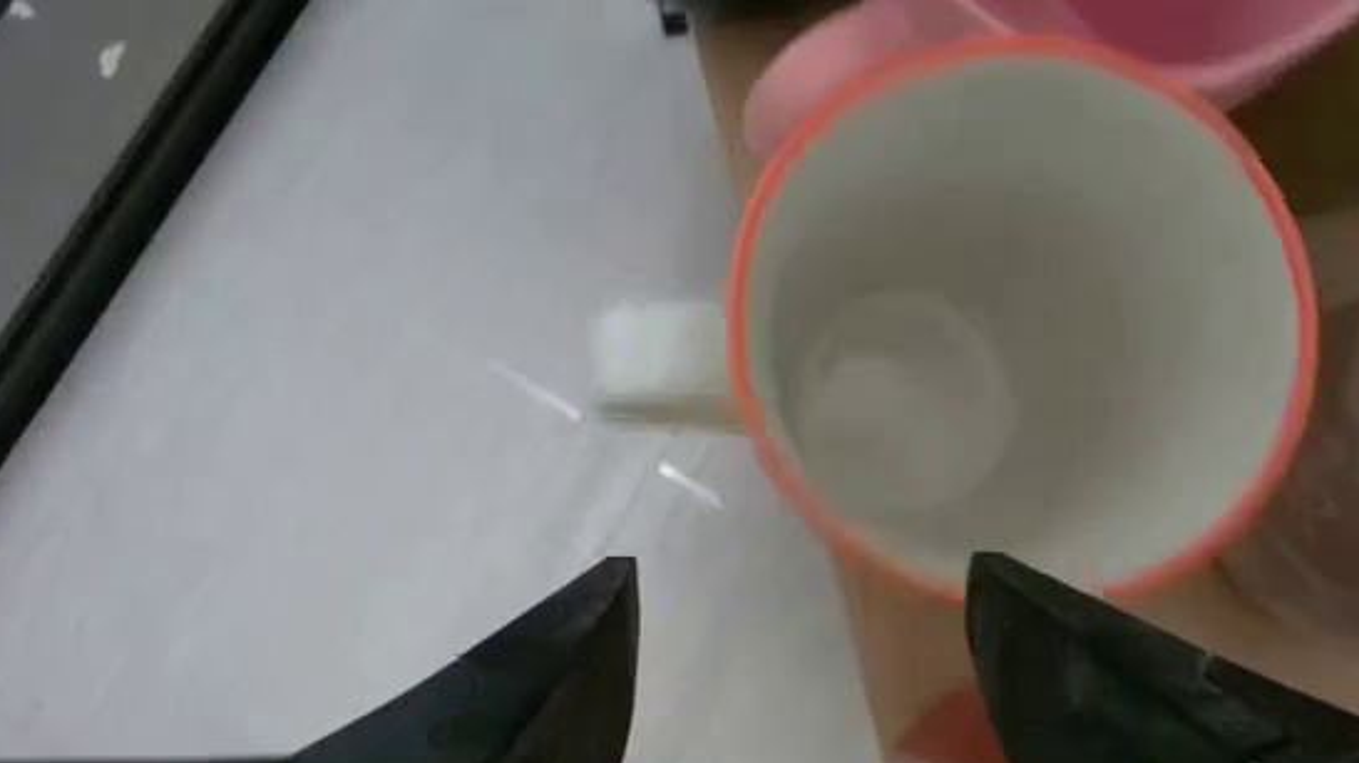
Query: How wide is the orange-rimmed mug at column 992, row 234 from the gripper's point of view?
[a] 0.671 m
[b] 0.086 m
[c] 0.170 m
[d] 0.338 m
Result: [b] 0.086 m
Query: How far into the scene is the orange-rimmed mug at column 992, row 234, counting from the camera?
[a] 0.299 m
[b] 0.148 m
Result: [b] 0.148 m
